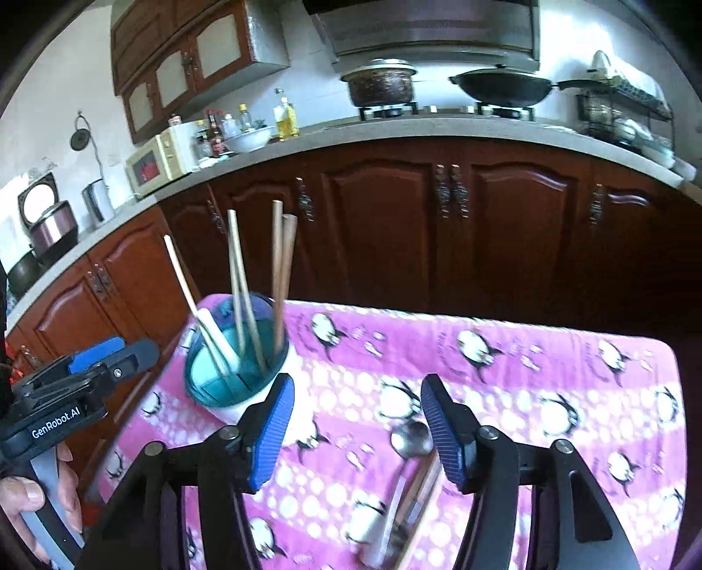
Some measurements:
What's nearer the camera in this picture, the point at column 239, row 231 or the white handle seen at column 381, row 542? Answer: Going with the white handle seen at column 381, row 542.
